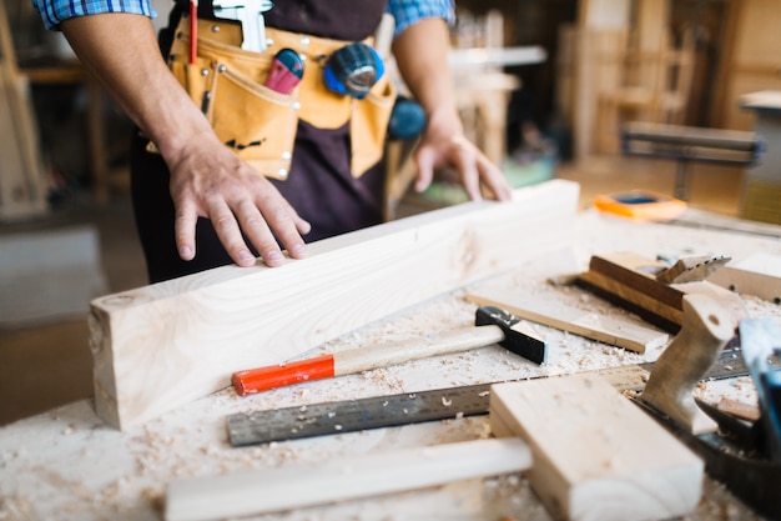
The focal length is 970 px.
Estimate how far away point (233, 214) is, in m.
1.01
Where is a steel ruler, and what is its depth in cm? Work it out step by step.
Position in the image: (418, 407)
Opposite edges: (231, 430), (744, 362)
Apparent size = √((744 - 231)² + (430 - 362)²) = 517 px
Physical size ≈ 47.9 cm
Depth = focal length × physical size / apparent size = 970 × 47.9 / 517 = 89.9 cm
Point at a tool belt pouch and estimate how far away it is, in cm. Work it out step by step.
Position in the image: (266, 106)
Opposite edges: (169, 56), (383, 139)
Apparent size = √((383 - 169)² + (139 - 56)²) = 230 px
Physical size ≈ 28.5 cm
Depth = focal length × physical size / apparent size = 970 × 28.5 / 230 = 120.2 cm
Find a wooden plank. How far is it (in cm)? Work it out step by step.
Position in the image: (307, 300)
Opposite edges: (94, 371), (577, 203)
Apparent size = √((577 - 94)² + (371 - 203)²) = 511 px
Physical size ≈ 52.7 cm
Depth = focal length × physical size / apparent size = 970 × 52.7 / 511 = 100.0 cm
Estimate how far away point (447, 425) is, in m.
0.89
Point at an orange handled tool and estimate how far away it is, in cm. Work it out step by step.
Position in the image: (399, 354)
Opposite edges: (232, 381), (532, 329)
Apparent size = √((532 - 232)² + (381 - 329)²) = 304 px
Physical size ≈ 31.2 cm
Depth = focal length × physical size / apparent size = 970 × 31.2 / 304 = 99.6 cm
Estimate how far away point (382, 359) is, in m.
0.98
